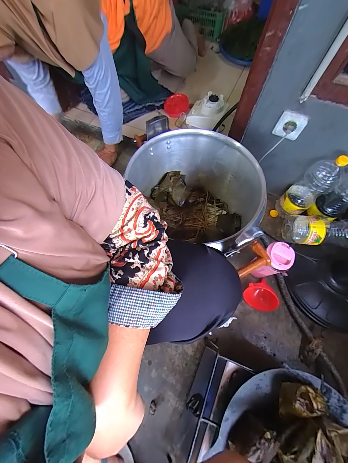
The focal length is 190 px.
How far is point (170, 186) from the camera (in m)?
0.682
